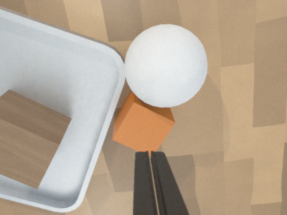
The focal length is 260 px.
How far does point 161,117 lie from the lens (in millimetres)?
223

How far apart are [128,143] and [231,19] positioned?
0.14 metres

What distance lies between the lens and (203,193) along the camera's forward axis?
1.026 ft

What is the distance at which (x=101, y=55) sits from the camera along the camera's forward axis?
237mm

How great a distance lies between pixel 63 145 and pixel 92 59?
4.00 inches

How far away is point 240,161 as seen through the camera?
0.973 feet

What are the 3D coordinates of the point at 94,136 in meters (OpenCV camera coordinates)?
(-0.052, 0.031, 0.271)

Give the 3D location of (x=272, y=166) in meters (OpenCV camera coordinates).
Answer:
(0.145, 0.066, 0.301)

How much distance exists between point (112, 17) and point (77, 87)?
73 millimetres

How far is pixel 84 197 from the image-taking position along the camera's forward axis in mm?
307

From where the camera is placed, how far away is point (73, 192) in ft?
0.98

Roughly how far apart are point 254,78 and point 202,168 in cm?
11.3

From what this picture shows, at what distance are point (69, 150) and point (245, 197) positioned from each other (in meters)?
0.22

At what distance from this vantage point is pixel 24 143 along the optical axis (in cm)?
21.2

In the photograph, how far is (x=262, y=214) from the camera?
33.0 cm

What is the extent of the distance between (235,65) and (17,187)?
27.5cm

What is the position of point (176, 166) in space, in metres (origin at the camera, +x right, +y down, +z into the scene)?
(0.037, 0.067, 0.295)

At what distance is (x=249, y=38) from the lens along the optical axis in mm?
241
